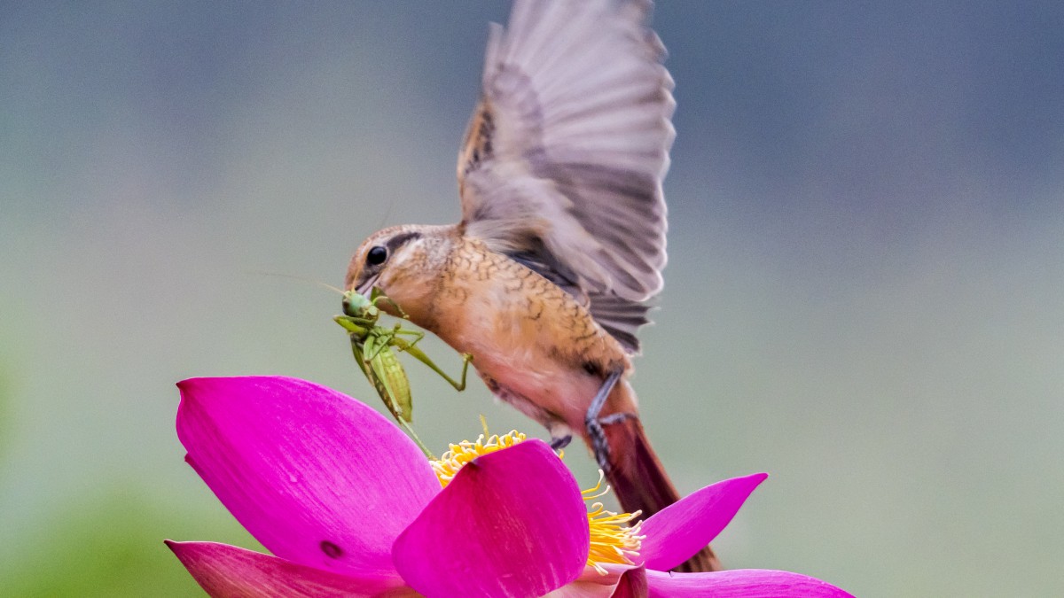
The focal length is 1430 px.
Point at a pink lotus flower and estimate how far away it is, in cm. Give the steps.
Position in the image: (411, 520)
Edge pixels: (188, 462), (848, 594)
Span in pixels = sqrt((848 - 188)^2 + (594 - 462)^2) = 673 px
True span: about 24.0 cm
Depth = focal length * true span / span in pixels = 1430 * 24.0 / 673 = 51.0 cm
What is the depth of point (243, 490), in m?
0.514
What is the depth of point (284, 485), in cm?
51.1
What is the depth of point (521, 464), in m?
0.495
